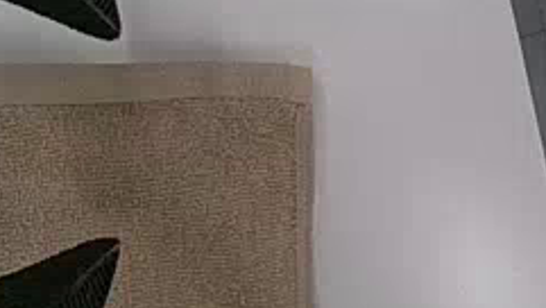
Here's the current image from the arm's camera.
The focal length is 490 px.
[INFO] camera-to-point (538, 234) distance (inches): 11
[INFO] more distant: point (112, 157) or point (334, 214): point (334, 214)
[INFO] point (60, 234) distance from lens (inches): 8
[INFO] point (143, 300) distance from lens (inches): 9
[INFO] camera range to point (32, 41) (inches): 8
